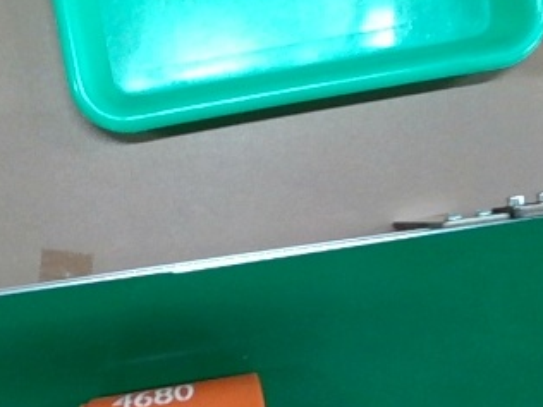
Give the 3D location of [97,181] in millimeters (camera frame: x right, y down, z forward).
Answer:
(-97, -12, 365)

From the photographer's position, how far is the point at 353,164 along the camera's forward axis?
381 millimetres

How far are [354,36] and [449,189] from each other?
0.327 feet

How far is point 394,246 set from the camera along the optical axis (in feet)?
1.028

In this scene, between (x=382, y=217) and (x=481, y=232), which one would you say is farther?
(x=382, y=217)

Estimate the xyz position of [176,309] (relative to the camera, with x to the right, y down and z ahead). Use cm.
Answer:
(-4.4, 4.9, 30.2)

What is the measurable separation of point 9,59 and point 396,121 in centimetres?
21.5

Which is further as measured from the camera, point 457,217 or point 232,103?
point 457,217

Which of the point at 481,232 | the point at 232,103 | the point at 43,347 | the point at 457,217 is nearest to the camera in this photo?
the point at 43,347

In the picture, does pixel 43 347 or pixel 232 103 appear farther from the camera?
pixel 232 103

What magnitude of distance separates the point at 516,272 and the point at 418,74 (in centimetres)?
11.4

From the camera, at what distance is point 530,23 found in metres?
0.370

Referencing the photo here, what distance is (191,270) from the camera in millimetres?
303

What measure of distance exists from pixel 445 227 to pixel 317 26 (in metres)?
0.136

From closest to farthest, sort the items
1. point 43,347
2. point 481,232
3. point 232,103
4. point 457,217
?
point 43,347
point 481,232
point 232,103
point 457,217

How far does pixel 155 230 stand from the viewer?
0.369m

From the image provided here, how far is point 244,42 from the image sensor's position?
1.231 feet

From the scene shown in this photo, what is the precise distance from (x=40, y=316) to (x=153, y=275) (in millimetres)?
56

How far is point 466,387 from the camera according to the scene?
317mm

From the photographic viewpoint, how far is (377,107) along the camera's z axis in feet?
1.256

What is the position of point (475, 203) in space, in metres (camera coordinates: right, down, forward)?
(0.114, 0.001, 0.389)

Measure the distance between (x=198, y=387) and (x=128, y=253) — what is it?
11.7cm

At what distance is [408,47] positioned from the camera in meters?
0.384
